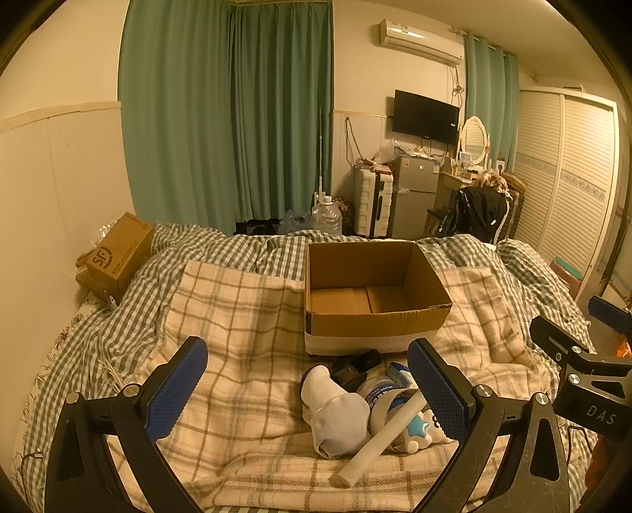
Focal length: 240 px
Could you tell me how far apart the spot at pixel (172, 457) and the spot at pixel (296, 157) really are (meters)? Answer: 2.33 m
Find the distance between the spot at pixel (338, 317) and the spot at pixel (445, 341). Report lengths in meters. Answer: 0.22 m
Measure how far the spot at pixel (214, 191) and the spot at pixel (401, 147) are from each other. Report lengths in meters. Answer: 1.61 m
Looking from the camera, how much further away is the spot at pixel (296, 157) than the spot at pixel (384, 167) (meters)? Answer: 0.31 m
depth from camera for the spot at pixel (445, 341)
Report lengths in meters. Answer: 0.36 m
